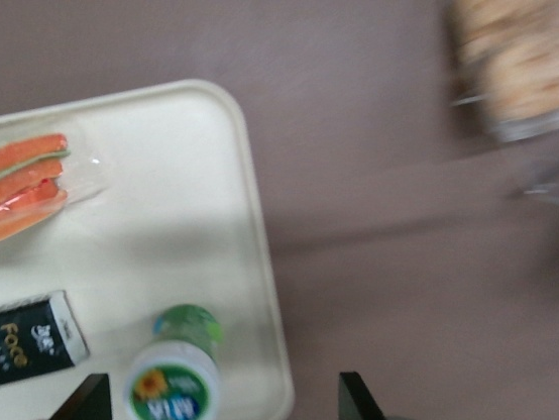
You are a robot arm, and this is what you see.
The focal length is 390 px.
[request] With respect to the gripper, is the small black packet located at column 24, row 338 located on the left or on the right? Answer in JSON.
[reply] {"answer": "left"}
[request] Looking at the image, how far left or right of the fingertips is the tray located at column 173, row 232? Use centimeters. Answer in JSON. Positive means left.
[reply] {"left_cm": 4.9}
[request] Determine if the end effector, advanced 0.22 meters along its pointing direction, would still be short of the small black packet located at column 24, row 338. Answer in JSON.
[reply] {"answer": false}
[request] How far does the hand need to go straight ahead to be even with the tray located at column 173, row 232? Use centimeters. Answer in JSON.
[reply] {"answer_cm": 13.5}
